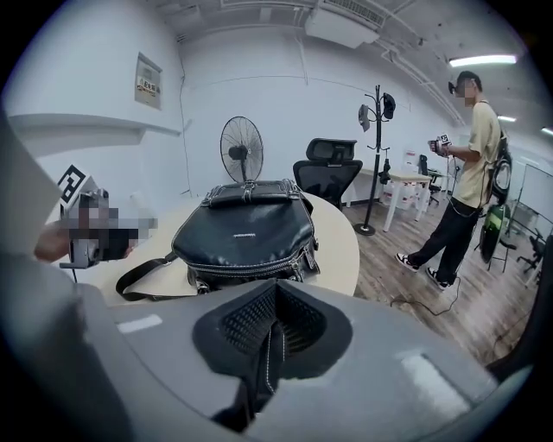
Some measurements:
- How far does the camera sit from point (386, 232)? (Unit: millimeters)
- 1577 millimeters.
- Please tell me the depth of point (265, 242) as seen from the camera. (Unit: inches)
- 7.9 inches.
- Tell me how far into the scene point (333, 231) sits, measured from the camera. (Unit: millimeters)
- 345 millimeters.
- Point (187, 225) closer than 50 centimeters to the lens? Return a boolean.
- True
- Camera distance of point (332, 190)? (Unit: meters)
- 1.031 meters.
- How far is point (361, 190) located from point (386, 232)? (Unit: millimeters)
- 1019 millimeters.
